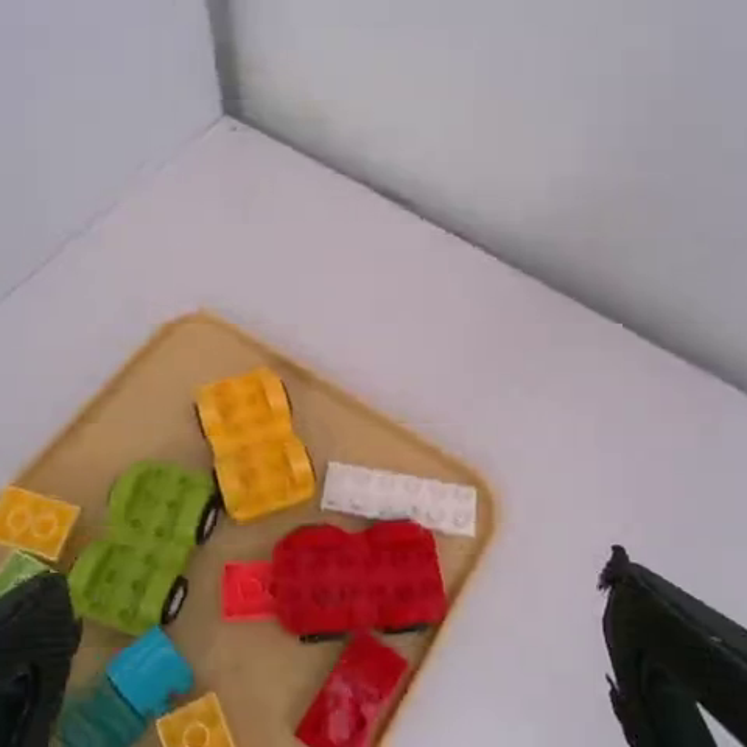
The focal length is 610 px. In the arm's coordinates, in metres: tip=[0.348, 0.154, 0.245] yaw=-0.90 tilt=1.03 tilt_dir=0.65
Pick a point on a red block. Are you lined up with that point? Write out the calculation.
Red block: pixel (352, 690)
Going straight down, the gripper lands at: (319, 715)
Offset right in the picture ≈ 0.017 m
Offset up in the picture ≈ 0.011 m
Picture right, in the arm's axes = (cos(yaw), sin(yaw)) = (cos(-0.90), sin(-0.90)) = (0.622, -0.783)
Picture up, in the arm's axes = (-sin(yaw), cos(yaw)) = (0.783, 0.622)
Move = offset right * picture right + offset up * picture up = 0.017 * (0.622, -0.783) + 0.011 * (0.783, 0.622) = (0.019, -0.006) m
New position = tip + move = (0.348, 0.154) + (0.019, -0.006) = (0.367, 0.148) m
Length of the move = sqrt(0.019^2 + (-0.006)^2) = 0.01992 m
Lined up (within 0.02 m)? 0.01992 < 0.02, so yes
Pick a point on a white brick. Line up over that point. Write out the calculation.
White brick: pixel (400, 498)
Going straight down, the gripper lands at: (319, 715)
Offset right in the picture ≈ 0.049 m
Offset up in the picture ≈ 0.120 m
Picture right, in the arm's axes = (cos(yaw), sin(yaw)) = (cos(-0.90), sin(-0.90)) = (0.622, -0.783)
Picture up, in the arm's axes = (-sin(yaw), cos(yaw)) = (0.783, 0.622)
Move = offset right * picture right + offset up * picture up = 0.049 * (0.622, -0.783) + 0.120 * (0.783, 0.622) = (0.124, 0.036) m
New position = tip + move = (0.348, 0.154) + (0.124, 0.036) = (0.472, 0.190) m
Length of the move = sqrt(0.124^2 + 0.036^2) = 0.129 m
Lined up to begin with (within 0.02 m)? 0.129 >= 0.02, so no
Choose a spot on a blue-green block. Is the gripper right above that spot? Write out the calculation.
Blue-green block: pixel (150, 671)
Going straight down, the gripper lands at: (319, 715)
Offset right in the picture ≈ -0.088 m
Offset up in the picture ≈ 0.018 m
Picture right, in the arm's axes = (cos(yaw), sin(yaw)) = (cos(-0.90), sin(-0.90)) = (0.622, -0.783)
Picture up, in the arm's axes = (-sin(yaw), cos(yaw)) = (0.783, 0.622)
Move = offset right * picture right + offset up * picture up = -0.088 * (0.622, -0.783) + 0.018 * (0.783, 0.622) = (-0.041, 0.080) m
New position = tip + move = (0.348, 0.154) + (-0.041, 0.080) = (0.307, 0.234) m
Length of the move = sqrt((-0.041)^2 + 0.080^2) = 0.090 m
Lined up (within 0.02 m)? 0.090 >= 0.02, so no
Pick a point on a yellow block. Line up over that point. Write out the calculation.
Yellow block: pixel (28, 520)
Going straight down, the gripper lands at: (319, 715)
Offset right in the picture ≈ -0.170 m
Offset up in the picture ≈ 0.098 m
Picture right, in the arm's axes = (cos(yaw), sin(yaw)) = (cos(-0.90), sin(-0.90)) = (0.622, -0.783)
Picture up, in the arm's axes = (-sin(yaw), cos(yaw)) = (0.783, 0.622)
Move = offset right * picture right + offset up * picture up = -0.170 * (0.622, -0.783) + 0.098 * (0.783, 0.622) = (-0.029, 0.194) m
New position = tip + move = (0.348, 0.154) + (-0.029, 0.194) = (0.319, 0.348) m
Length of the move = sqrt((-0.029)^2 + 0.194^2) = 0.196 m
Lined up to begin with (within 0.02 m)? 0.196 >= 0.02, so no
